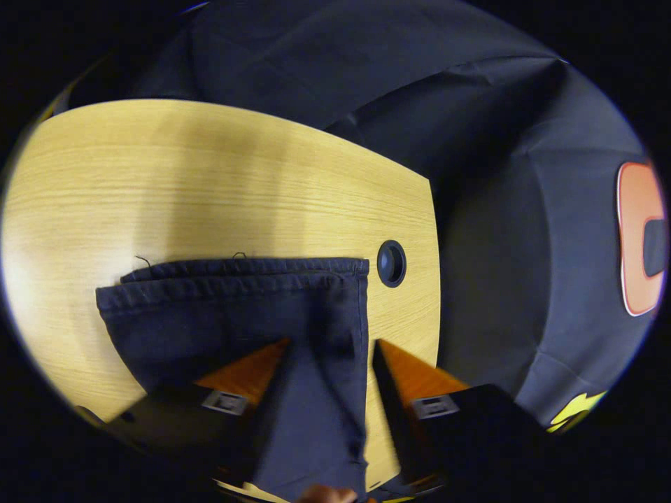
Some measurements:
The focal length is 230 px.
Question: Give me the depth of pixel 165,185. In mm, please. No need to be exact. Number only.
Answer: 98

Question: I'd like the distance from the camera to the wooden worktop at 175,174. In mm, please. No need to be exact. Number only.
Answer: 102

Question: Along the viewing direction, how far away is the cuffs at 231,275, in mm? No need to be exact. Number only.
Answer: 118

Question: Judging from the image, how far is the cuffs at 231,275 from pixel 233,217, in mm? No need to be exact. Number only.
Answer: 41

Question: Which is closer: the dark jeans at 224,314, pixel 292,251?
Answer: dark jeans at 224,314

Question: More than 56 mm between the camera and pixel 211,200? Yes or no?
Answer: yes

Question: what's the real distance pixel 231,179 to the dark jeans at 224,314
In mm, please. No need to be exact. Number only.
Answer: 95

